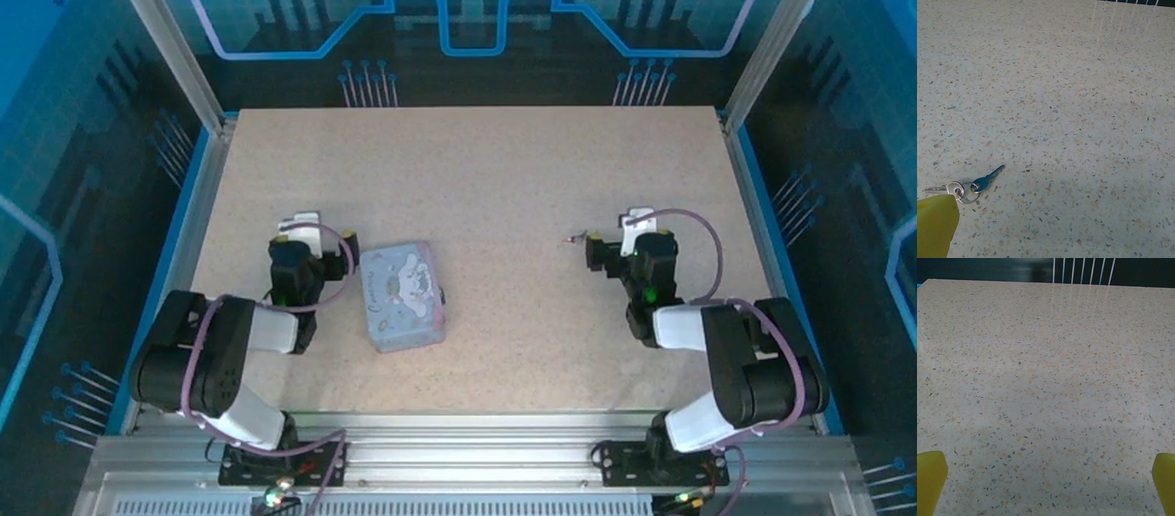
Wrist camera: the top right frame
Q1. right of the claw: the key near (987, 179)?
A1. no

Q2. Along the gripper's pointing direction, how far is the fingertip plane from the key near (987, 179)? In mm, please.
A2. 68 mm

